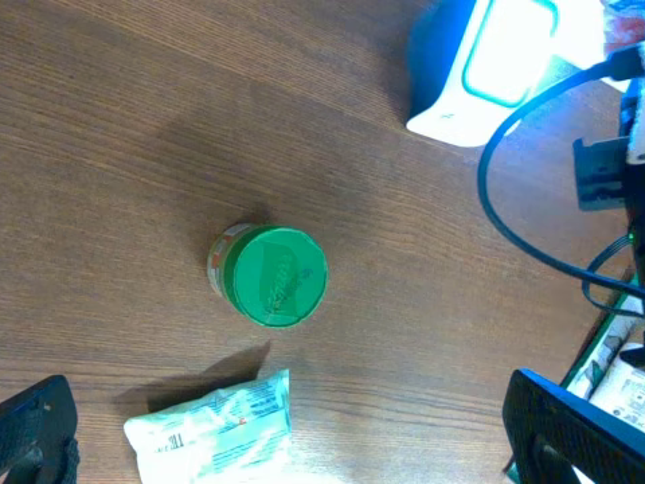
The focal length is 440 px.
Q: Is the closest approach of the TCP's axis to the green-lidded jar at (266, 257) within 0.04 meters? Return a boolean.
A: false
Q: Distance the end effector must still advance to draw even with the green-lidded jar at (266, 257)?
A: 0.173 meters
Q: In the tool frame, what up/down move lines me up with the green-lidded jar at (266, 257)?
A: down: 0.058 meters
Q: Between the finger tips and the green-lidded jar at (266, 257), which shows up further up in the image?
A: the green-lidded jar at (266, 257)
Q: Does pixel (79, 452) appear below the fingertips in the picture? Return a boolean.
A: true
